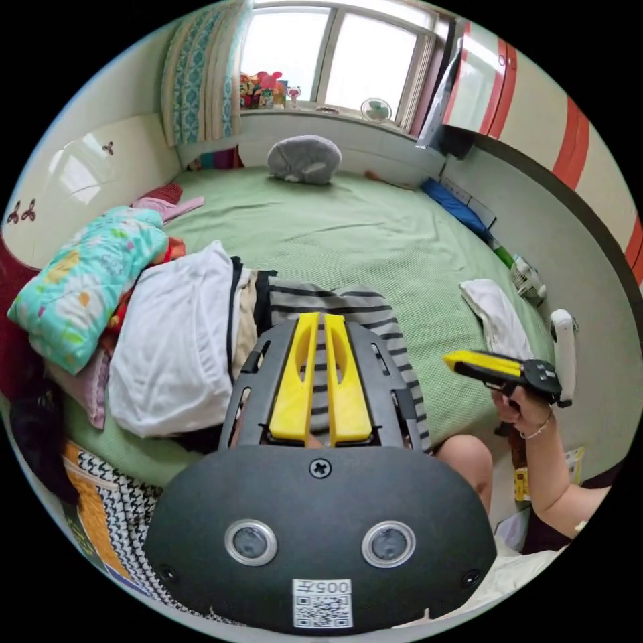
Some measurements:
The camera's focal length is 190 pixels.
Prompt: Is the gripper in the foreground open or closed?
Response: Nearly closed, with a narrow gap

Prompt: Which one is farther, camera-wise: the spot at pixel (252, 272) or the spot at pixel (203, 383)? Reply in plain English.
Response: The spot at pixel (252, 272) lies farther out.

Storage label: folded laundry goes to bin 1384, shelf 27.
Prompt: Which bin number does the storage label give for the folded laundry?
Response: The label says the folded laundry goes to bin 1384.

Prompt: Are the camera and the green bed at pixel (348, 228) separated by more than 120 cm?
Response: No

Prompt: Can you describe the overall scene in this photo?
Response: A fisheye view shows a bed beside a bright window, with a pile of clothes and a patterned pillow or blanket on the left. A gripper is in the foreground, and a person's hand on the right holds another device with a similar tip. A curtain hangs by the window, and there are cabinets with red trim at the upper right.

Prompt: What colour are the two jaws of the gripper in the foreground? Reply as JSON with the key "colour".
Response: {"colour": "yellow"}

